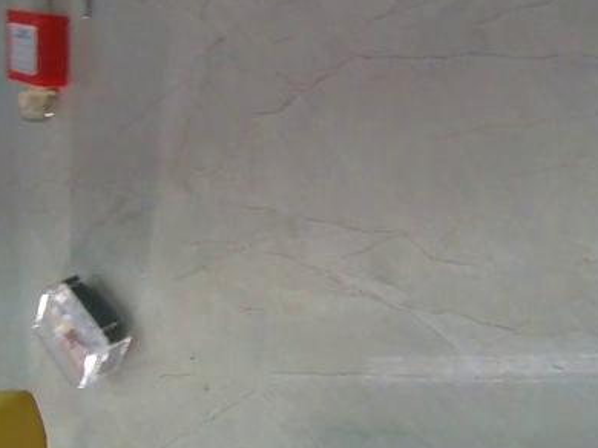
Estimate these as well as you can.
how far is the padlock located at (39, 46) away from the gripper tips
(Unit: centimeters) Answer: 35.9 cm
